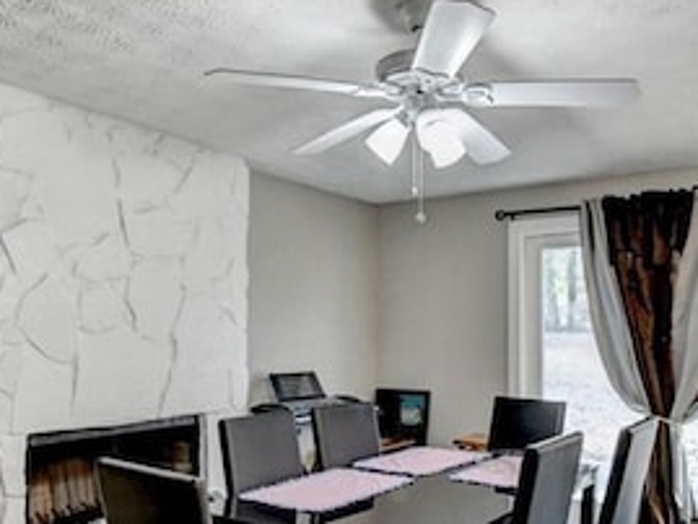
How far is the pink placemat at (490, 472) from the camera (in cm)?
283.2
